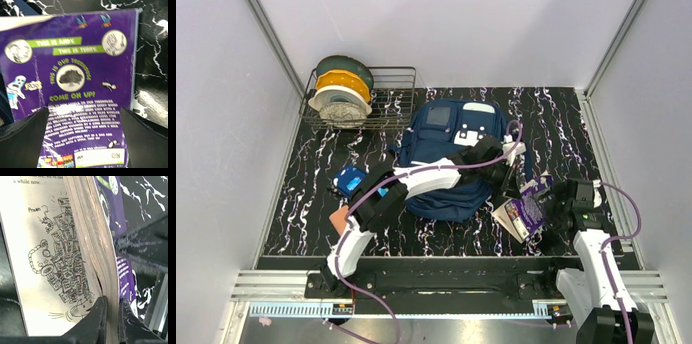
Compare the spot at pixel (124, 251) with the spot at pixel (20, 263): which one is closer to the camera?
the spot at pixel (124, 251)
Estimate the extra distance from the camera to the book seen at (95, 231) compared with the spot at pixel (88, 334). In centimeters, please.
5.8 cm
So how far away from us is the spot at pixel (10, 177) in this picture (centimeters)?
19.8 cm
